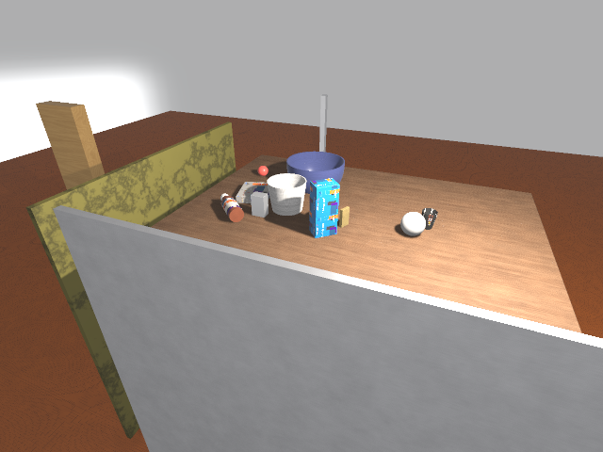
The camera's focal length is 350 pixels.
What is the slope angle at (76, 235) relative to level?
Roughly 90°

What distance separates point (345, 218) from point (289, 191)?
Roughly 7.7 in

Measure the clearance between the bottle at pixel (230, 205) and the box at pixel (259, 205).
Roughly 1.3 in

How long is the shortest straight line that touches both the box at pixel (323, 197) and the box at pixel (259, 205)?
Roughly 6.6 in

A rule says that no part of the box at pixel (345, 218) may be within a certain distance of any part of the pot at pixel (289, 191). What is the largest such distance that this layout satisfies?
Roughly 5.8 in

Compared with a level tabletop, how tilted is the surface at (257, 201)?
Roughly 89°

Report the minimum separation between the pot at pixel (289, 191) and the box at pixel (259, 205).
Roughly 0.4 in

